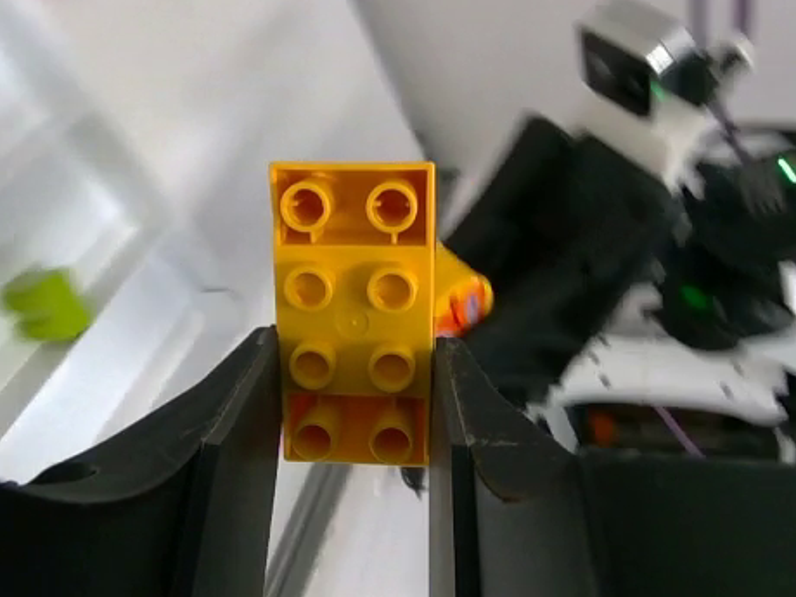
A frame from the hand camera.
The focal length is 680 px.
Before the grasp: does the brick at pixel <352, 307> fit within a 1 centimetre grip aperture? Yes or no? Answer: no
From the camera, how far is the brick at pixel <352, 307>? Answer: roughly 0.135 metres
